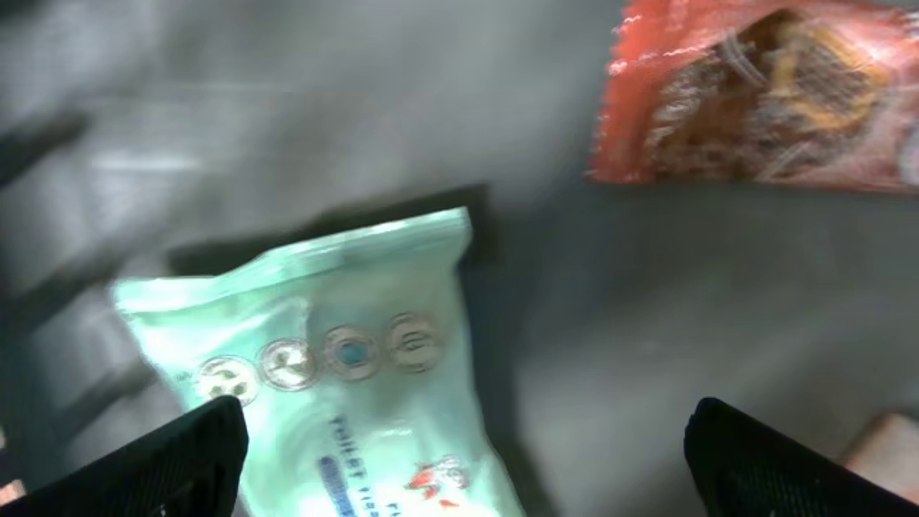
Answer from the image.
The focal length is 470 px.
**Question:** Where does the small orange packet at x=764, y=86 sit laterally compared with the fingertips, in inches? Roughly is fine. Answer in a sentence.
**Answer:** Relative to the jaws, the side-to-side position of the small orange packet at x=764, y=86 is 3 in to the right.

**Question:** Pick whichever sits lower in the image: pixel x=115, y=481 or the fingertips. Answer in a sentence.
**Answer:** In the image, pixel x=115, y=481 appears lower than the fingertips.

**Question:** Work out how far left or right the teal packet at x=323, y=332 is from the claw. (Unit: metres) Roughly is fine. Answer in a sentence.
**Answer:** I need to move sideways to line up with the teal packet at x=323, y=332, and the move is 0.03 m to the left.

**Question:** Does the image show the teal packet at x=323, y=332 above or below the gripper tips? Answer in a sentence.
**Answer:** In the image, the teal packet at x=323, y=332 is above the gripper tips.

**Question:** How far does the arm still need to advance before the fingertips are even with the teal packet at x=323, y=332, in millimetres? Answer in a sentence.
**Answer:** The along-axis distance from the fingertips to the teal packet at x=323, y=332 works out to 20 mm.

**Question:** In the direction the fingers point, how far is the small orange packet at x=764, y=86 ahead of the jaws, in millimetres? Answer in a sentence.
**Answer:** Ignoring sideways offset, the small orange packet at x=764, y=86 is ahead of the fingertips along the gripper's pointing direction by 42 mm.

